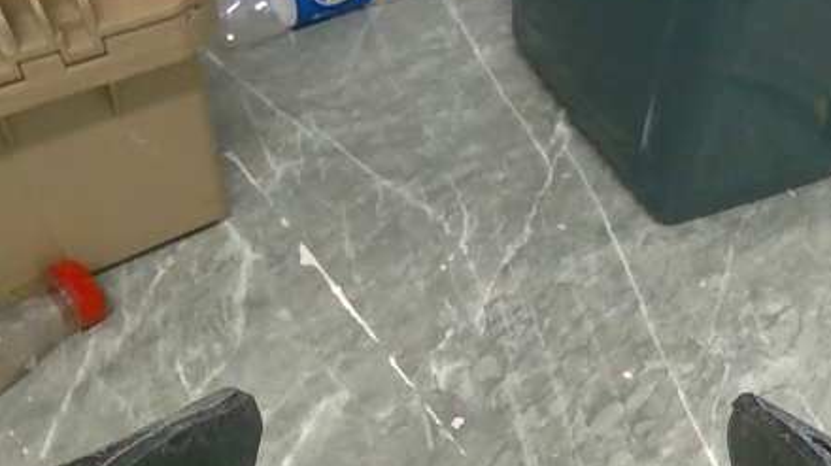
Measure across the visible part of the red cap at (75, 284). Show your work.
Real size: about 4.0 cm
Edges: (62, 263), (100, 321)
Size in pixels = sqrt((100 - 62)^2 + (321 - 263)^2) = 69 px
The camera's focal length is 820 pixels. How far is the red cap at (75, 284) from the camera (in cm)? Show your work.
Depth = focal length * real size / size in pixels = 820 * 4.0 / 69 = 47.5 cm
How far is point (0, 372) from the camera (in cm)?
46.5
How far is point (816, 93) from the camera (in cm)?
53.8
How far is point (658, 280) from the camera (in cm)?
56.5
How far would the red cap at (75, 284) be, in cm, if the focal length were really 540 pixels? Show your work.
Depth = focal length * real size / size in pixels = 540 * 4.0 / 69 = 31.3 cm
